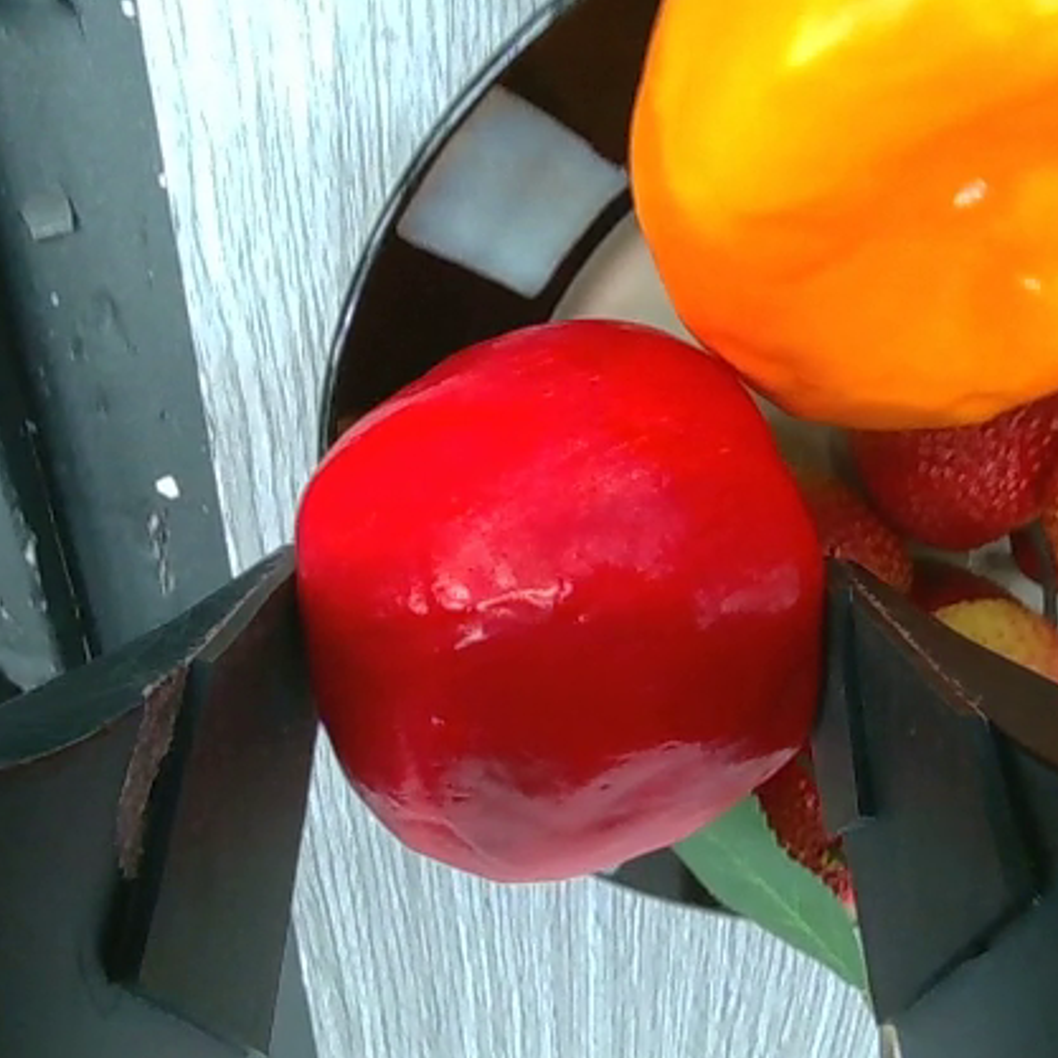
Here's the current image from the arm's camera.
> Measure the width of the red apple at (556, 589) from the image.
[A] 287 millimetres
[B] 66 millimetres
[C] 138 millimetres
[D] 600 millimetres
B
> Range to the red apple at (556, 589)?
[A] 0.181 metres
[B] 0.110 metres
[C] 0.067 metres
B
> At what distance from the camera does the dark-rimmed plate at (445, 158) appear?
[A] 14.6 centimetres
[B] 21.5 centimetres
A
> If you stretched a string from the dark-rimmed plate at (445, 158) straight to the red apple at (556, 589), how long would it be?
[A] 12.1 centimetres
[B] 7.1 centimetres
B
